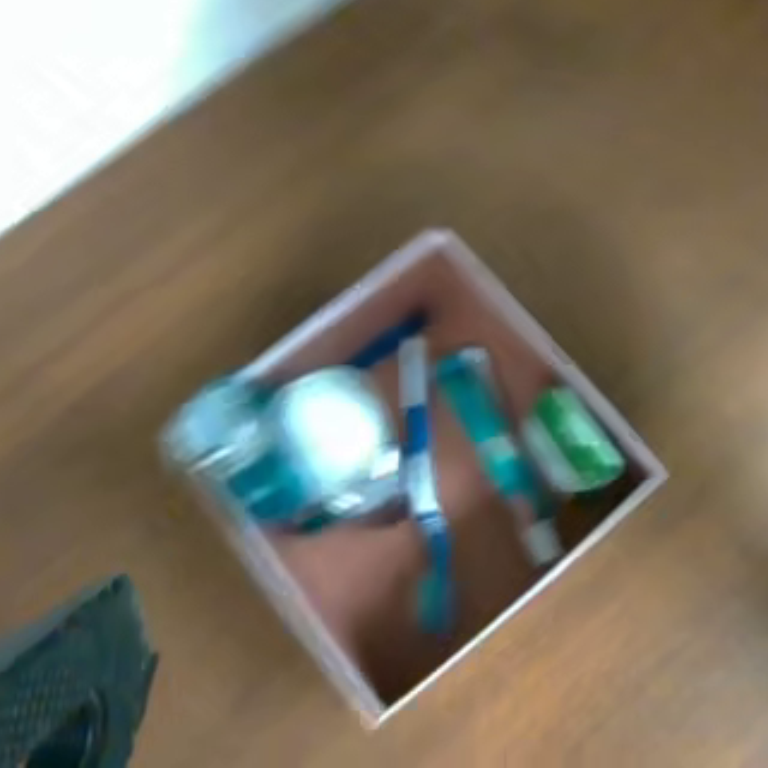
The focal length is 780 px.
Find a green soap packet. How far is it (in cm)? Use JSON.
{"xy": [579, 459], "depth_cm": 42.2}
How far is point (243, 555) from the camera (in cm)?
49.7
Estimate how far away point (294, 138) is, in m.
0.60
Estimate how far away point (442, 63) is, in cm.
61.3
